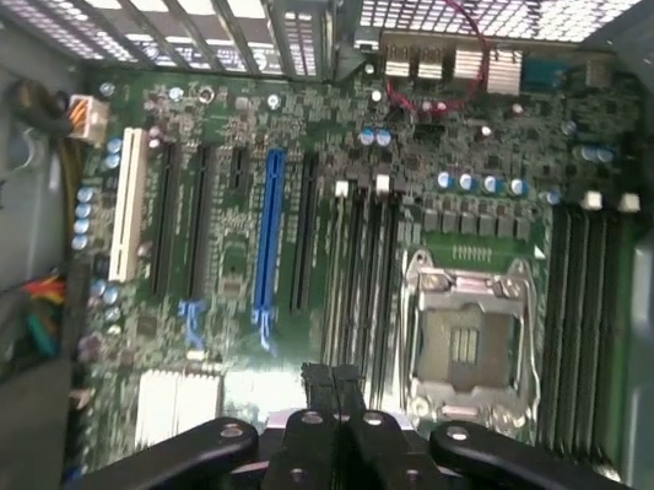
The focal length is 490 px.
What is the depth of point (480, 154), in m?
0.281
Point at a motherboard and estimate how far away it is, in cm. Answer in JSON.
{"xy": [269, 226], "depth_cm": 27.7}
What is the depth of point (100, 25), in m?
0.226
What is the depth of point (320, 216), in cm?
28.3
